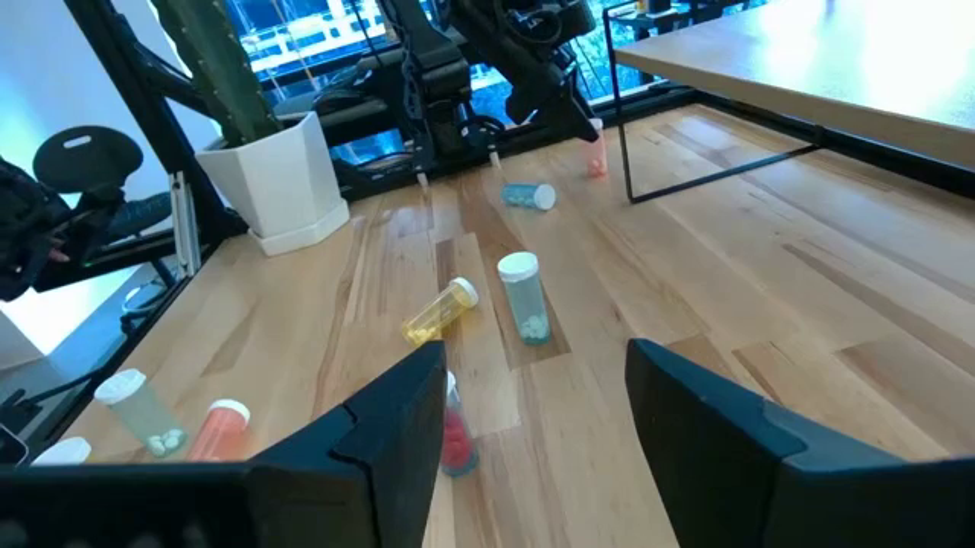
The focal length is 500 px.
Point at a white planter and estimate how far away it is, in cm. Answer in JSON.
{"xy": [271, 175], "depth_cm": 55.5}
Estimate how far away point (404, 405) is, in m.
0.07
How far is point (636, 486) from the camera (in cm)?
23.5
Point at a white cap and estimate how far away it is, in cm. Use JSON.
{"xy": [520, 265], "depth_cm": 32.0}
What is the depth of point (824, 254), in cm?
34.6
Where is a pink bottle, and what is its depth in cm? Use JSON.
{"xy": [218, 446], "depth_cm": 31.7}
